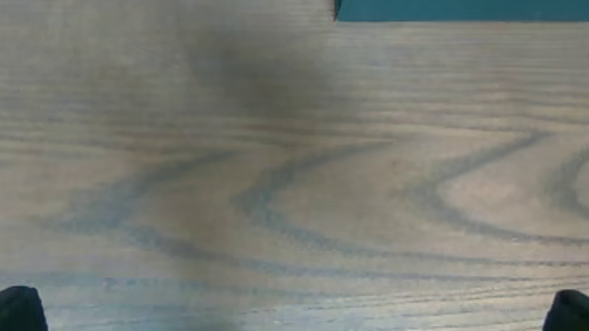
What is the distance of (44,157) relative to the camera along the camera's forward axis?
1.094 feet

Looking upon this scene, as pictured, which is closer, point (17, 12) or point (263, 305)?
point (263, 305)

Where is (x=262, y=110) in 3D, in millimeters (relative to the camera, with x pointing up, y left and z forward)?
(37, 22, 356)

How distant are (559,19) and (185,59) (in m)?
0.276

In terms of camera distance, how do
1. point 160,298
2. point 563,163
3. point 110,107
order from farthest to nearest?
point 563,163
point 110,107
point 160,298

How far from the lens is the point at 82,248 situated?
32.3 centimetres

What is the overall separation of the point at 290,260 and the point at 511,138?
0.569ft

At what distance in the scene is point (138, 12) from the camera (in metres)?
0.365

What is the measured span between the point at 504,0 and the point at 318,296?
0.770ft

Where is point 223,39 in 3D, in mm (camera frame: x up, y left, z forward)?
(87, 49, 367)

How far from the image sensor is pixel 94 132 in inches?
13.41

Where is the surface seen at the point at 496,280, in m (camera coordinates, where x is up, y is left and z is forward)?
(-0.071, -0.126, 0.344)

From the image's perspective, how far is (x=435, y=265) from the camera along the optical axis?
0.343 meters

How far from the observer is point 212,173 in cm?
34.2

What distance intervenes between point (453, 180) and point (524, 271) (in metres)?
0.072

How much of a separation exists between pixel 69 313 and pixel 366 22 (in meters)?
0.269

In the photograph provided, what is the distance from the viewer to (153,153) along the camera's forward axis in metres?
0.342

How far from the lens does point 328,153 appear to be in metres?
0.354

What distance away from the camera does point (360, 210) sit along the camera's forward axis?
0.347 meters

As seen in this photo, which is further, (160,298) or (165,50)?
(165,50)

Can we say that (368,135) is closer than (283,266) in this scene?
No

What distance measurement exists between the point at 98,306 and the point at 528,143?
295 mm

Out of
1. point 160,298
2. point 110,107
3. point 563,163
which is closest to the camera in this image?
point 160,298
